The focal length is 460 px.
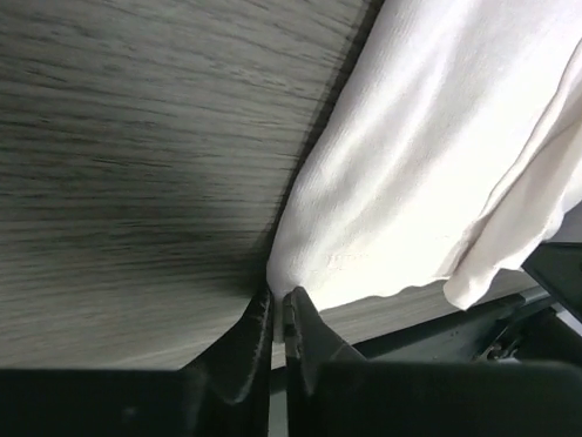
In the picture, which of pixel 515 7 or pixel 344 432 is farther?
pixel 515 7

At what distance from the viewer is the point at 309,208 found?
12.7cm

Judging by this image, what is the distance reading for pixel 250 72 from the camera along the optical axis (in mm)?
94

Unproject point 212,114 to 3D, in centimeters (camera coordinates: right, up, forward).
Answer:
(-1.6, 2.1, 9.5)

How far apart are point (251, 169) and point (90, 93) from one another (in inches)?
1.68

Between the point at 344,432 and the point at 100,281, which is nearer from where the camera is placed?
the point at 344,432

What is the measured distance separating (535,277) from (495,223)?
108mm

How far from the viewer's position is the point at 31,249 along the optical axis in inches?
3.52

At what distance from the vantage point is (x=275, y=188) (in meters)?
0.12

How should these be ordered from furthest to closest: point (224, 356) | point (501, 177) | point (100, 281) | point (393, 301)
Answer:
point (393, 301) > point (501, 177) > point (100, 281) > point (224, 356)

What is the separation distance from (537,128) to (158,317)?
0.15 metres

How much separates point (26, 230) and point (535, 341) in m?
0.47

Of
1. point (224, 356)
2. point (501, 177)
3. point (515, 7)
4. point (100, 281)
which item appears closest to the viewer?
point (224, 356)

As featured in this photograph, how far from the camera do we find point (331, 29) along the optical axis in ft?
0.33

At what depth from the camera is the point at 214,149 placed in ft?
0.33

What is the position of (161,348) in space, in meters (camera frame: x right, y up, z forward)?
(-0.039, -0.039, 0.136)

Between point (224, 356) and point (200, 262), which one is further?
point (200, 262)

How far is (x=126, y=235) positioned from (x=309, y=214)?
0.05m

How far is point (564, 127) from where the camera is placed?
0.601 ft

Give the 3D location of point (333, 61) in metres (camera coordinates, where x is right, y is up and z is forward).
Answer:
(0.010, 0.036, 0.106)

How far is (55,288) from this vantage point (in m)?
0.10

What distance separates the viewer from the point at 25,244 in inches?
3.47
